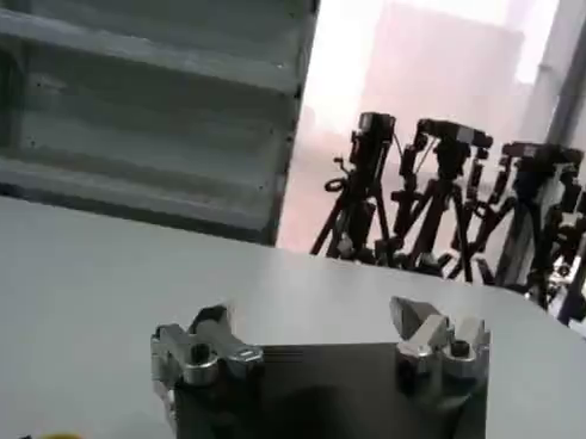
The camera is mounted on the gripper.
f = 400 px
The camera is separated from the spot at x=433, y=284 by 58.1 centimetres.
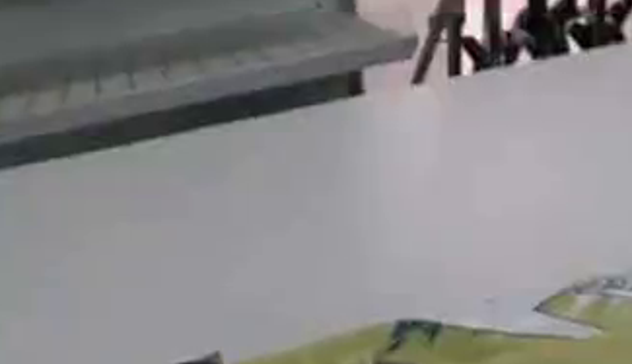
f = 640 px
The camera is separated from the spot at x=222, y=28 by 133.0 centimetres.
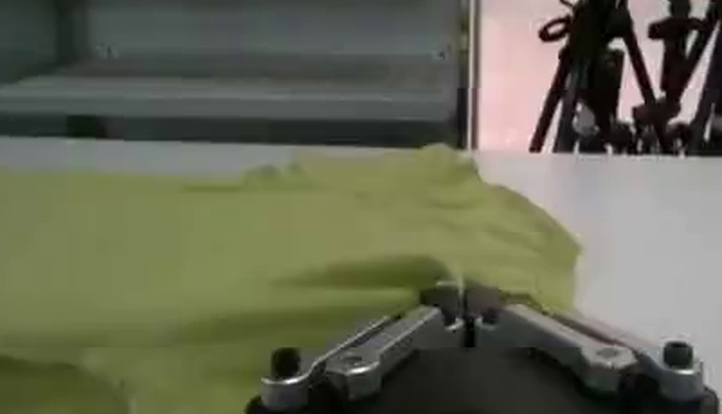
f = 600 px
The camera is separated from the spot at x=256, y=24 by 137.7 centimetres.
